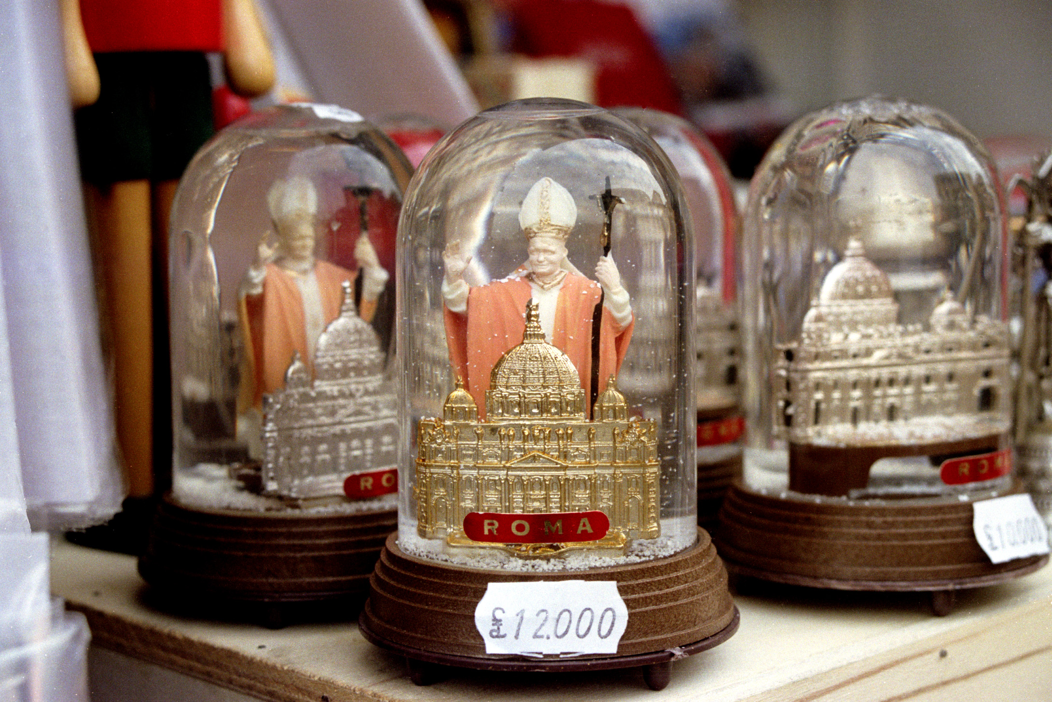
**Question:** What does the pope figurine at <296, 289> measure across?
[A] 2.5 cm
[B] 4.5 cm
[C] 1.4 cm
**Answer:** A

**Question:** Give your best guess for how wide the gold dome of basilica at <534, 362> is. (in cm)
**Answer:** 1.3 cm

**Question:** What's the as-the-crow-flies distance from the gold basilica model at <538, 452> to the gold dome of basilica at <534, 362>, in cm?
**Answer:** 1.4 cm

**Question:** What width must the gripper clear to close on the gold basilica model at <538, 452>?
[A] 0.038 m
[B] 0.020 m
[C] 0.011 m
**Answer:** A

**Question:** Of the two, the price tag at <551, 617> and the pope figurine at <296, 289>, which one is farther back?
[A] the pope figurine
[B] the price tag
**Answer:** A

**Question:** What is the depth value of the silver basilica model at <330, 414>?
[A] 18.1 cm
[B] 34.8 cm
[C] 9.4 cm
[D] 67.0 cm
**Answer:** B

